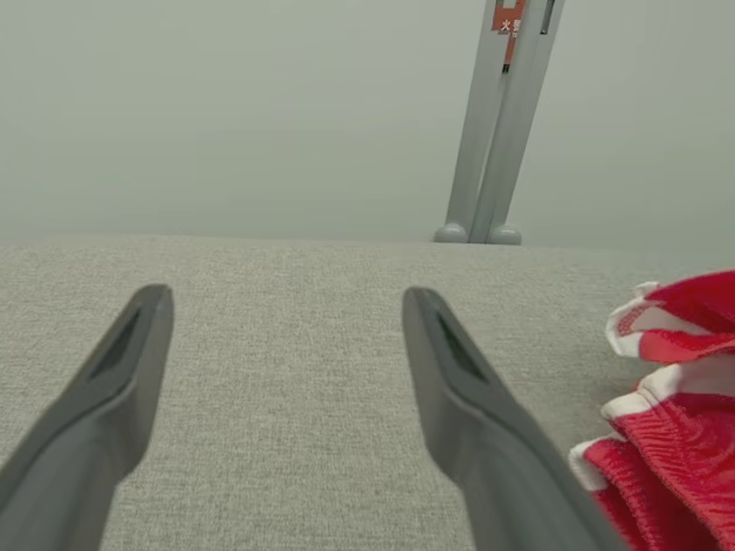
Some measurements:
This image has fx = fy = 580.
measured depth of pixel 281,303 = 0.327 m
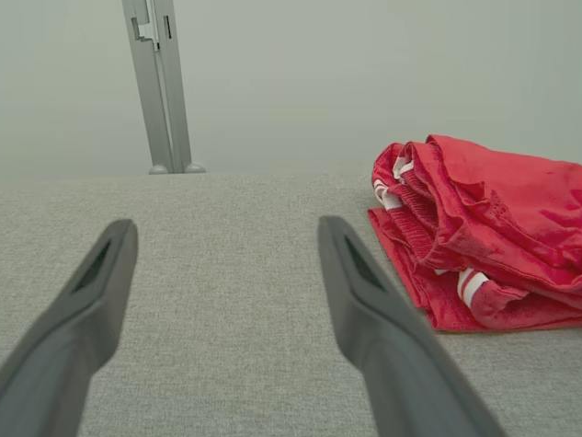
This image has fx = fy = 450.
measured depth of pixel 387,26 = 0.717 m
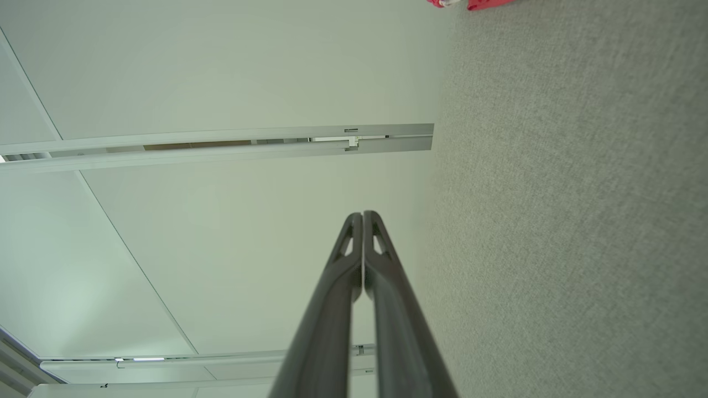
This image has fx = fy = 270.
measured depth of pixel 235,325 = 1.176 m
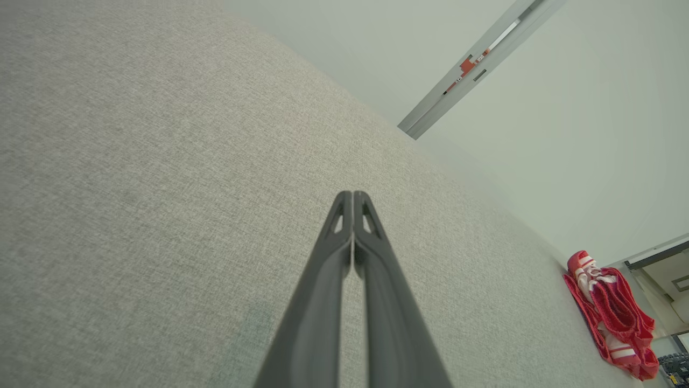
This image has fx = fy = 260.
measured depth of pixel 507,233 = 0.434 m
